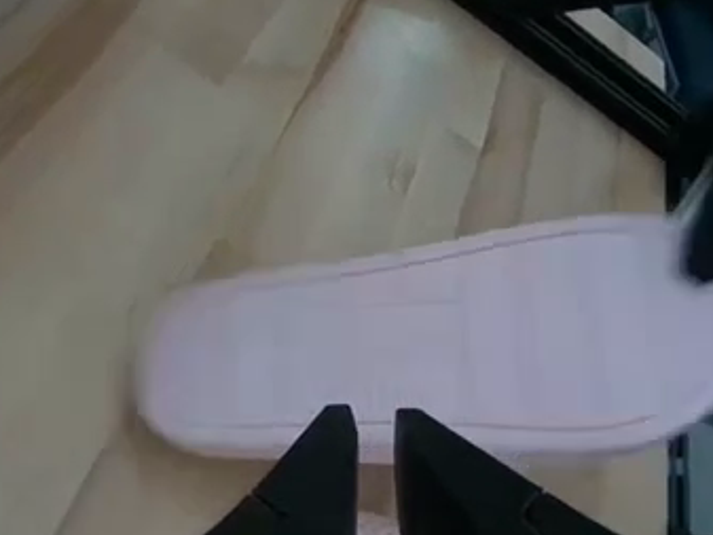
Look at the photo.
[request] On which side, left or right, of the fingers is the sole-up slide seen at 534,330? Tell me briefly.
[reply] Right, as far as I can tell.
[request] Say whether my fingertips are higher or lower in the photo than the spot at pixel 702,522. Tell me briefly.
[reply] The fingertips are higher in the photo.
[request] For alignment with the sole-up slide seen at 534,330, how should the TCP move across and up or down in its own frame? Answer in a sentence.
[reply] Go 81 mm right and 42 mm down.
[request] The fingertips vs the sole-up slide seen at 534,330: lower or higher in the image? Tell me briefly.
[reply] In the image, the fingertips appear lower than the sole-up slide seen at 534,330.
